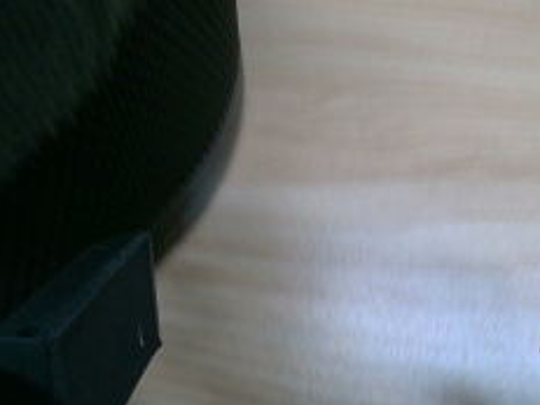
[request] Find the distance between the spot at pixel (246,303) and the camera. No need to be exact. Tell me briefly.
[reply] Roughly 13 cm.
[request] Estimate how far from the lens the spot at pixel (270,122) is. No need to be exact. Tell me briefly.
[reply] Maybe 17 cm.
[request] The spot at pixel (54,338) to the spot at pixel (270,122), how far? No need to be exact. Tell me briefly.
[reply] Close to 12 cm.
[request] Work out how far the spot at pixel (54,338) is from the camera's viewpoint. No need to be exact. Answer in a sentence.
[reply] The camera is 6 cm from the spot at pixel (54,338).
